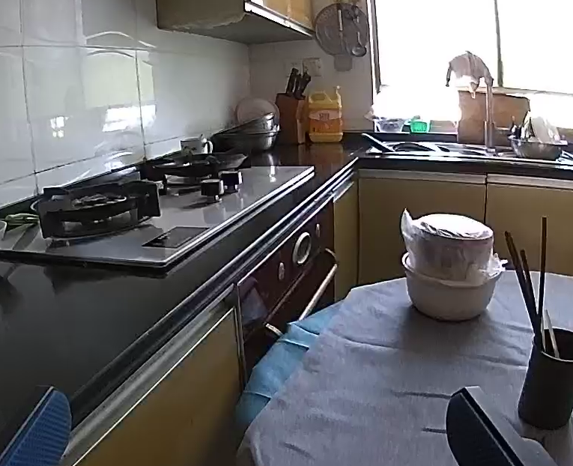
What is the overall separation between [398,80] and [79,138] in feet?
4.663

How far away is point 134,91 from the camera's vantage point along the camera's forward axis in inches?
49.72

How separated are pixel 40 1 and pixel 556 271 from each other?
5.520 ft

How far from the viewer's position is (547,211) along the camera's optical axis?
4.293ft

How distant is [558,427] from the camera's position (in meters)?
0.457

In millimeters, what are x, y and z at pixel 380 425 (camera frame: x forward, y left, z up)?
(509, -116, -228)

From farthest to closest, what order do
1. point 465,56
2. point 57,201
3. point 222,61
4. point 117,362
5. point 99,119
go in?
point 222,61 → point 465,56 → point 99,119 → point 57,201 → point 117,362

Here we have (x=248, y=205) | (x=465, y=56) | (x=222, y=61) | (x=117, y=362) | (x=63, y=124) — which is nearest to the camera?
(x=117, y=362)

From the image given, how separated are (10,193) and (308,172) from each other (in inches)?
28.15

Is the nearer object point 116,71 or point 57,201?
point 57,201

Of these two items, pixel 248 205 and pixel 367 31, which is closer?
pixel 248 205

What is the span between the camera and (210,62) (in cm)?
169.8

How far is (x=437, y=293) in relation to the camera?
72.8 cm

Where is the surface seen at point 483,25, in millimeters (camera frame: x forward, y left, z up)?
(1749, -874, 915)

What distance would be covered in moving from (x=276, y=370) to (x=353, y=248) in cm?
87.0

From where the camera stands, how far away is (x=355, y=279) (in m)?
1.502

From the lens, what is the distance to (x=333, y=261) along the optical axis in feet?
3.596

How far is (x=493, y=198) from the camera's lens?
4.457 feet

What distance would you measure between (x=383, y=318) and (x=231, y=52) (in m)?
1.481

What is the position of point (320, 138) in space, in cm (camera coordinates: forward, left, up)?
(195.1, -15.0, 40.4)

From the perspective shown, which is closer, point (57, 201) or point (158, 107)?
point (57, 201)

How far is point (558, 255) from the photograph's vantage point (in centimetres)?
132.8

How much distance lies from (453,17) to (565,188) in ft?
3.157
